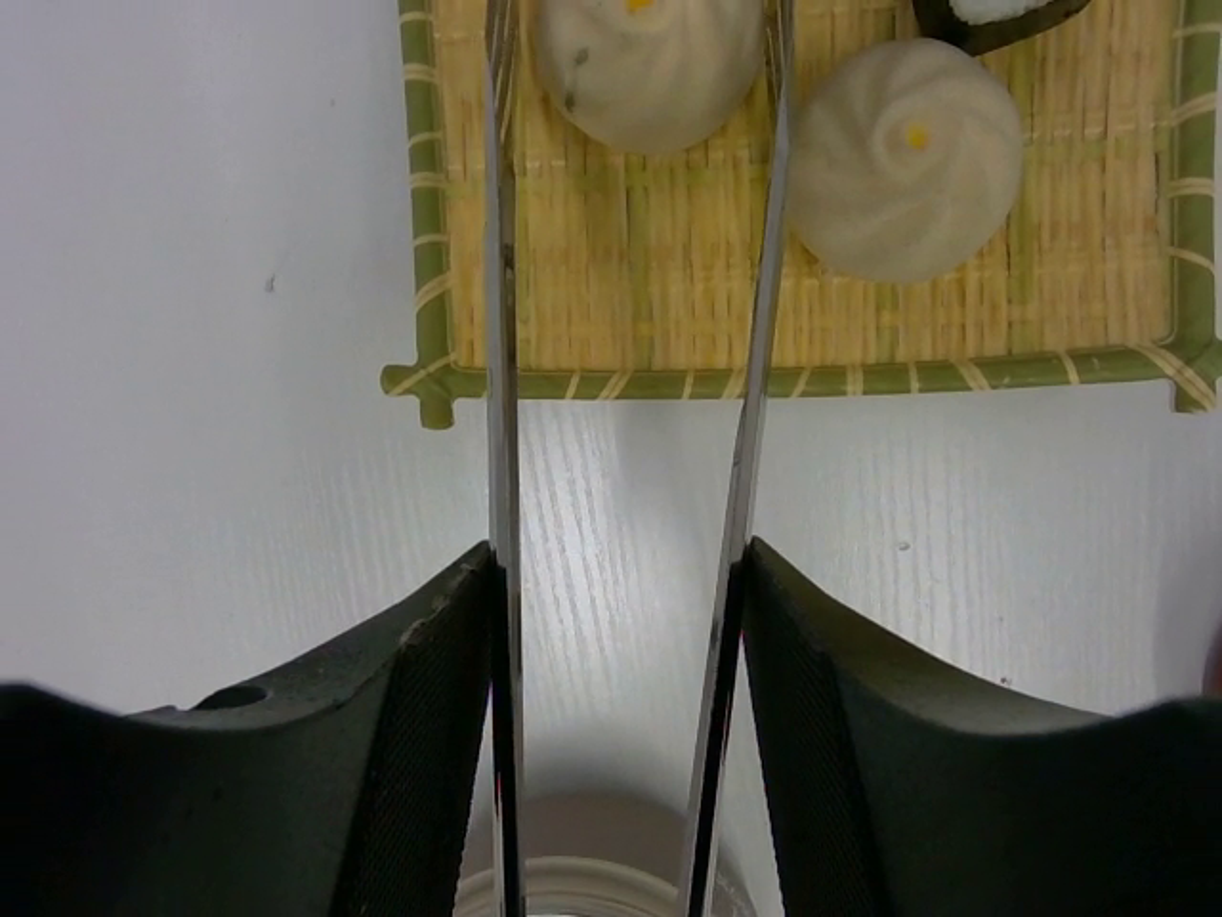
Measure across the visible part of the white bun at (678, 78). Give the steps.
Real size ≈ 5.4 cm
Opposite edges: (539, 78), (755, 78)
Apparent size = 755 − 539 = 216 px
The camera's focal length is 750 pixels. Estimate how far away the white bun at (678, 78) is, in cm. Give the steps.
Depth = focal length × real size ÷ apparent size = 750 × 5.4 ÷ 216 = 18.8 cm
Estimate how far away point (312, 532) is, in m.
0.247
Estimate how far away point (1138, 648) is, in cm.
22.5
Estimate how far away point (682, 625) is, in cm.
23.9
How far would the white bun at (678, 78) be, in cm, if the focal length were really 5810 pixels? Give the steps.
Depth = focal length × real size ÷ apparent size = 5810 × 5.4 ÷ 216 = 145.3 cm
